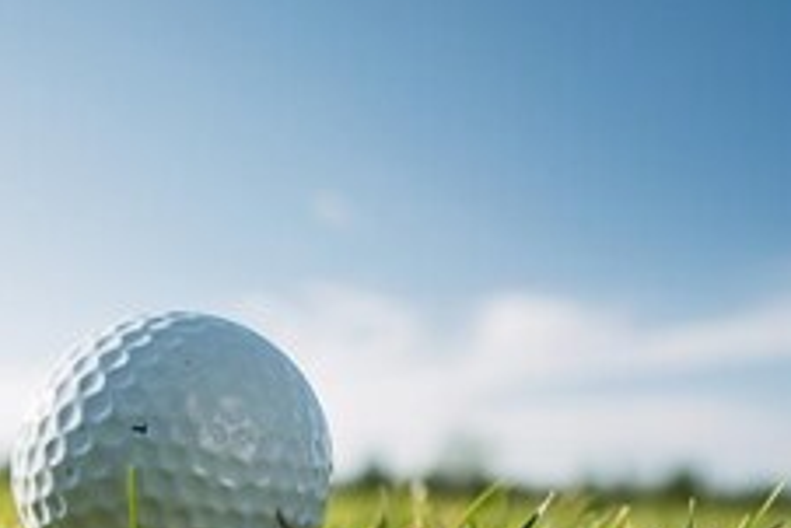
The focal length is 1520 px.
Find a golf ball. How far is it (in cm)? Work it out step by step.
Position in the image: (173, 459)
Edges: (12, 477), (327, 442)
Size in pixels = √((327 − 12)² + (477 − 442)²) = 317 px
Physical size ≈ 4.3 cm
Depth = focal length × physical size / size in pixels = 1520 × 4.3 / 317 = 20.6 cm
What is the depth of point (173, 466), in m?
0.20
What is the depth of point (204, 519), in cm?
19.9
